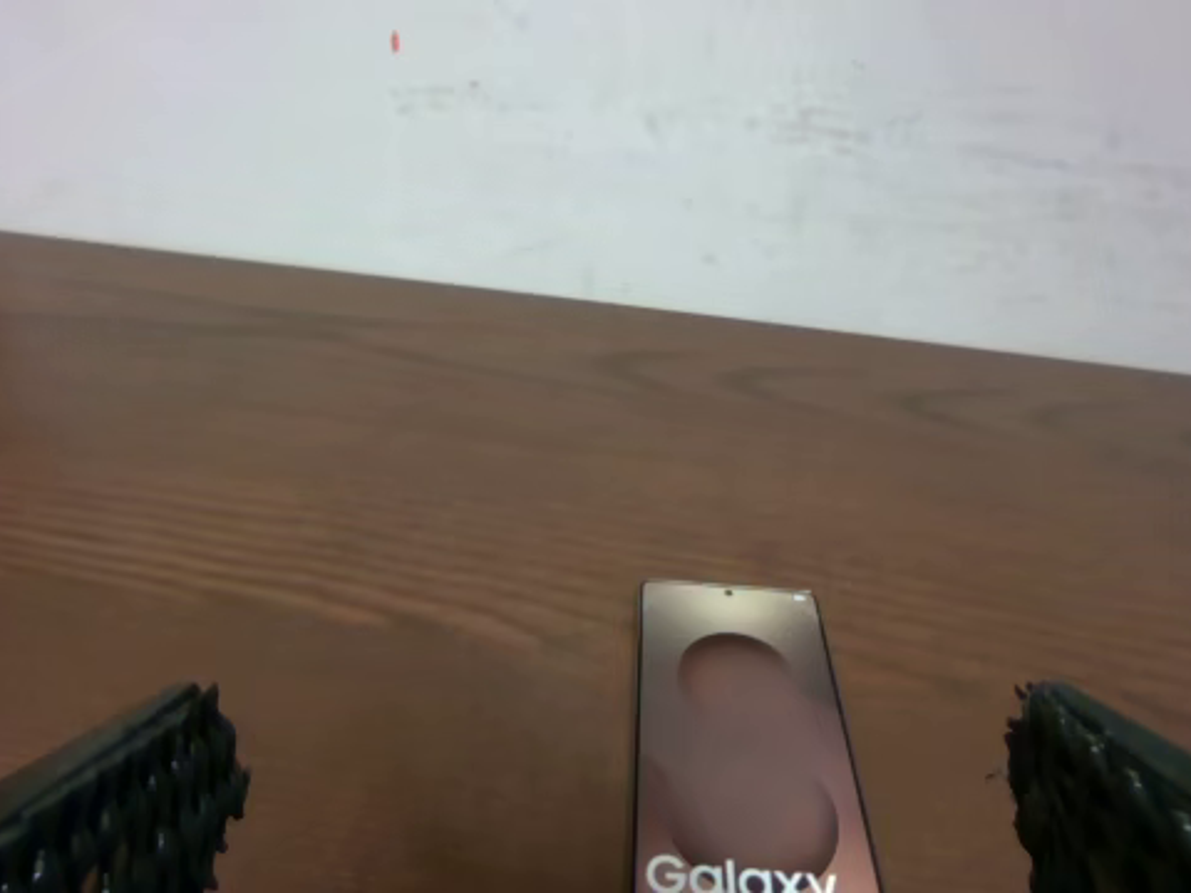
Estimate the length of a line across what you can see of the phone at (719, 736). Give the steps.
Real size ≈ 7.6 cm
Edges: (636, 736), (847, 736)
Size in the image = 847 - 636 = 211 px
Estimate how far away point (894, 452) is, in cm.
47.2
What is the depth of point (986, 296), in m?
0.597
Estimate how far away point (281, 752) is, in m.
0.270
